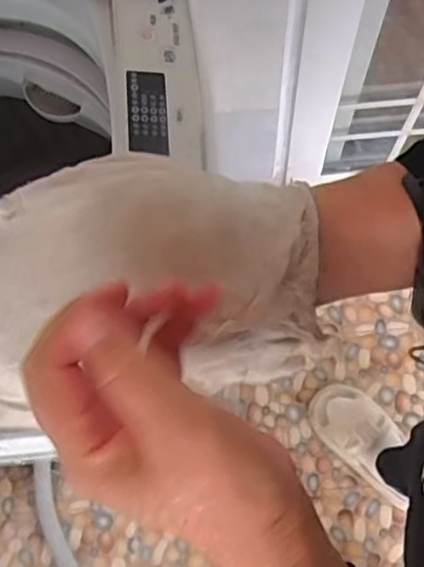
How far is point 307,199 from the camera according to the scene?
1.116 feet

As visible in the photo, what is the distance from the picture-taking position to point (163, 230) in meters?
0.33

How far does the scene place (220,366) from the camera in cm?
35.6

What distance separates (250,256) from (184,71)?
0.30m

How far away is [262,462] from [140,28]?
450 mm

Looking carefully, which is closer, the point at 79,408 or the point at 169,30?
the point at 79,408

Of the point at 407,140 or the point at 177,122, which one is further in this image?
the point at 407,140

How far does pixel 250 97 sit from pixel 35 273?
73.1 cm

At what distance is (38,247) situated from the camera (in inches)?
13.35

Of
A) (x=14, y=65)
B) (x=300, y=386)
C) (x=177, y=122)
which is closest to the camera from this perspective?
(x=177, y=122)

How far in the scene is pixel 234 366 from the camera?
36.0cm

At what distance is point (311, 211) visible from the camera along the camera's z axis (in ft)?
1.11

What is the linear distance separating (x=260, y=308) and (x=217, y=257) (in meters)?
0.04

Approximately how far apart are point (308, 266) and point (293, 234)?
20 mm

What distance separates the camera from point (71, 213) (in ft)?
1.10

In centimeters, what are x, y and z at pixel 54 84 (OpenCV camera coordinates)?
(-17.4, -21.8, 69.2)

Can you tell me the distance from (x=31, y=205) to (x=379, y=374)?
1094 mm

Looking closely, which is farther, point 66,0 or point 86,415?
point 66,0

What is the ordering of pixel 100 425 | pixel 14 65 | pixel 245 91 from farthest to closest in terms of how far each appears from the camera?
pixel 245 91, pixel 14 65, pixel 100 425

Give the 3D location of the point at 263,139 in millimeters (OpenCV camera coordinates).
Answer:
(101, -281, 1229)

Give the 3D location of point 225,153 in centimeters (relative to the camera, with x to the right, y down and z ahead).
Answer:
(2.7, -26.3, 127.5)

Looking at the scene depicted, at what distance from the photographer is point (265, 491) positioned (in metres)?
0.25

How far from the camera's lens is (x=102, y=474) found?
0.24 m
